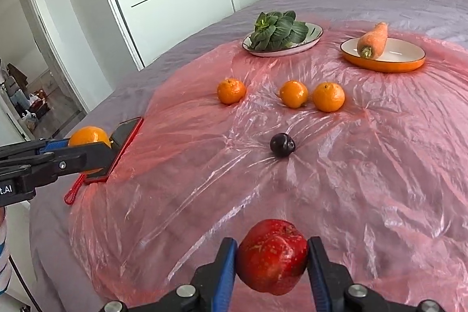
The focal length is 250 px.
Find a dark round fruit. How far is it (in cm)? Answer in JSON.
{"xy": [281, 144], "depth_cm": 27.4}
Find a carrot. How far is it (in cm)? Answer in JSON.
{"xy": [371, 46], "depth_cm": 36.9}
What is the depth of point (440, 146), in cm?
22.8
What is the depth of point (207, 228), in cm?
23.2
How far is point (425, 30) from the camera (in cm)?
48.2
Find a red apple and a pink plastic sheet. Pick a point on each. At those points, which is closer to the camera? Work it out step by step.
Red apple: at (272, 254), depth ≈ 10.1 cm
Pink plastic sheet: at (402, 179), depth ≈ 21.5 cm
Compare the depths: 10.1 < 21.5
Closer to the camera: red apple
